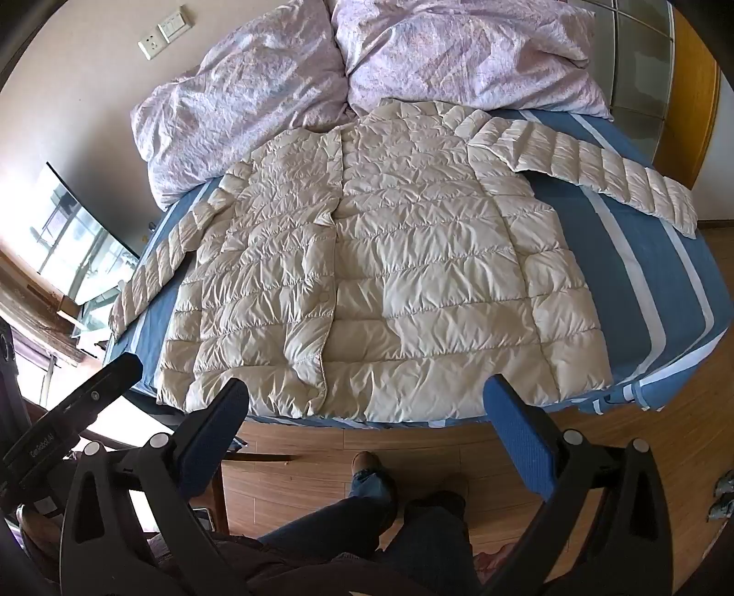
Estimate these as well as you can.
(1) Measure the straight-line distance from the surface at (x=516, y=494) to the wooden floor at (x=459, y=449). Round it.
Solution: 11 inches.
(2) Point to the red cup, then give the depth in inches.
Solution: Not in the image.
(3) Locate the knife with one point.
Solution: Not in view.
